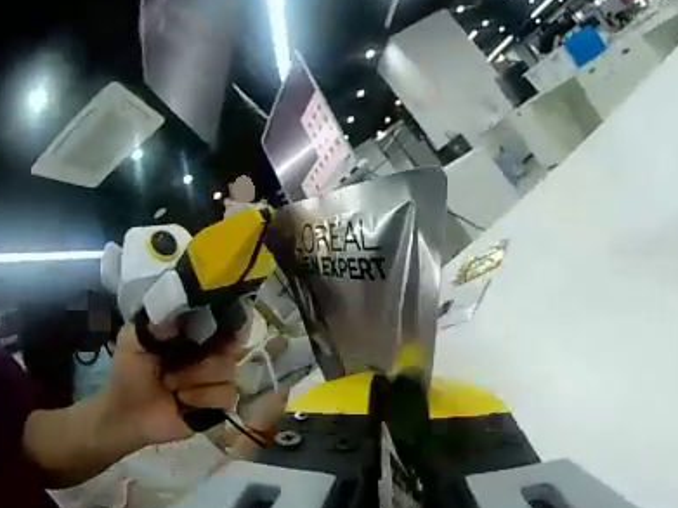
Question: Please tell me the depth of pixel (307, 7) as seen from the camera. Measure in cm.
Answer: 302.5 centimetres

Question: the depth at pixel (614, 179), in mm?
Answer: 306 millimetres

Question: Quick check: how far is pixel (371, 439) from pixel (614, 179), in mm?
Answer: 385 millimetres

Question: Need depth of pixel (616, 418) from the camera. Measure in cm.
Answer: 11.1 centimetres

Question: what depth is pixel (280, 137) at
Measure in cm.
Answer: 79.7 centimetres

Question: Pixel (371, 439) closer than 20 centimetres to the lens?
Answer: Yes

